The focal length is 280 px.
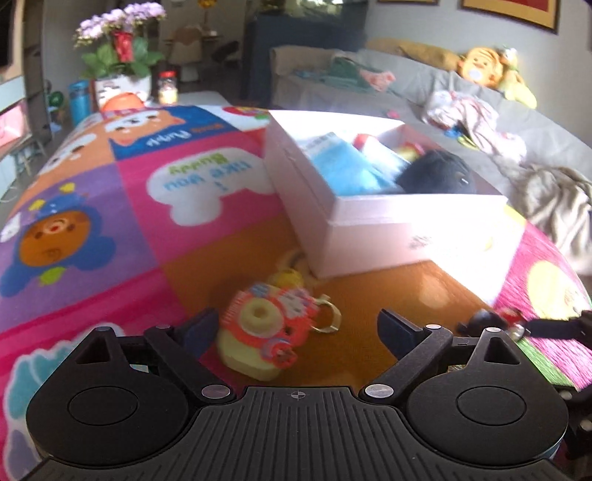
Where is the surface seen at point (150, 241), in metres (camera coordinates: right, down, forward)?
(-0.124, -0.002, 0.211)

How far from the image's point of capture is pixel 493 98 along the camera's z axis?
0.940m

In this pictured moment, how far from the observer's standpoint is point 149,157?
12.26 inches

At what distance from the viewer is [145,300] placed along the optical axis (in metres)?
0.168

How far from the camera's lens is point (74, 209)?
0.222 m

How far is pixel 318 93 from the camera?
129.2 centimetres

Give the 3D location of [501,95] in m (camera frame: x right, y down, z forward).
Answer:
(0.979, -0.711, 0.902)

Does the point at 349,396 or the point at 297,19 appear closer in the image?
the point at 349,396

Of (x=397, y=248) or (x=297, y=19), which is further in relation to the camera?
(x=297, y=19)

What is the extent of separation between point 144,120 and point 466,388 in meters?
0.515

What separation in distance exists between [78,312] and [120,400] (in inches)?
5.83

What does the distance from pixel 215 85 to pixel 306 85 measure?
7.293 ft

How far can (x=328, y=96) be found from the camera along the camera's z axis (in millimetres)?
1234

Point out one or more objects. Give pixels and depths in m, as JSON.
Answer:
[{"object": "yellow keychain", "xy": [292, 273], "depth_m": 0.201}, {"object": "colourful play mat", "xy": [121, 207], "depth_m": 0.240}, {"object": "white box", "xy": [374, 218], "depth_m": 0.177}, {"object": "black plush", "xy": [437, 173], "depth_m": 0.200}]

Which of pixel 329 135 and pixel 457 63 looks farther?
pixel 457 63

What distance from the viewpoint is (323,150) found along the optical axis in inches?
9.78

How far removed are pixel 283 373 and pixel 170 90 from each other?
1.238m

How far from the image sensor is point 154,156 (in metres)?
0.314
